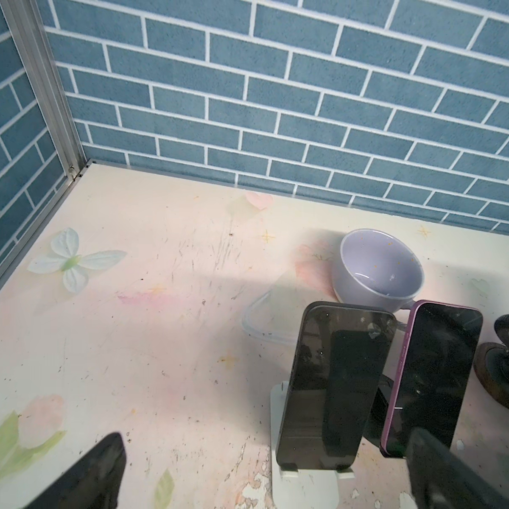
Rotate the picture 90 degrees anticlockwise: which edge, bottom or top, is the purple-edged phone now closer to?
top

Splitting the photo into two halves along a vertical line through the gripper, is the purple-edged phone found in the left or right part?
right

